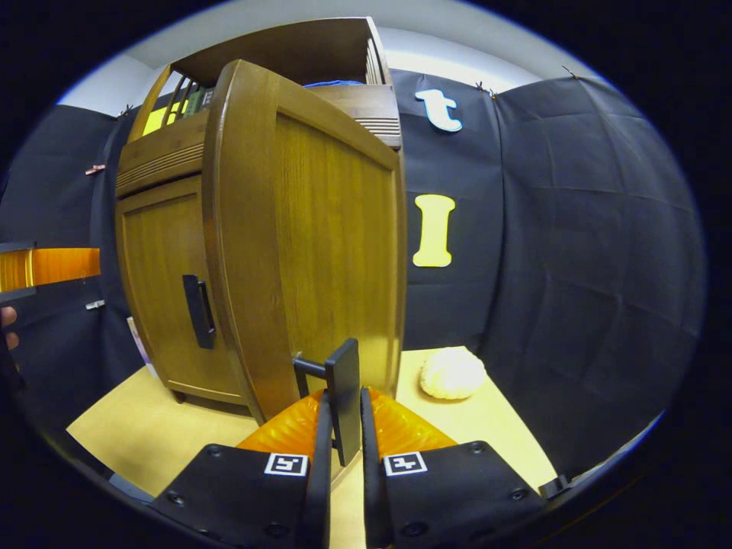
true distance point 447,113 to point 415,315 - 108.4 centimetres
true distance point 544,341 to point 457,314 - 47.3 centimetres
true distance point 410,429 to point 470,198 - 109.2 centimetres
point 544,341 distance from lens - 80.1 centimetres
